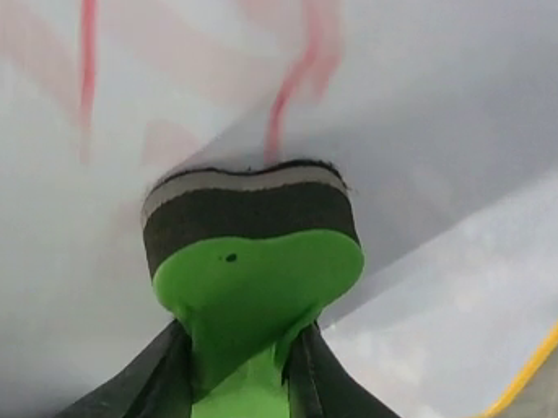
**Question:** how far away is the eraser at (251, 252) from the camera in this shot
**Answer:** 11.4 cm

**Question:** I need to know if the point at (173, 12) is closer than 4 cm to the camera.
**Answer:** No

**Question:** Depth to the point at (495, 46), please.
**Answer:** 10.9 cm

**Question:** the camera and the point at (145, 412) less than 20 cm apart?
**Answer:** Yes

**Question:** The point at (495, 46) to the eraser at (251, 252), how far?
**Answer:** 5.4 cm

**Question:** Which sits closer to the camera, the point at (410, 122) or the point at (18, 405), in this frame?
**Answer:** The point at (410, 122)

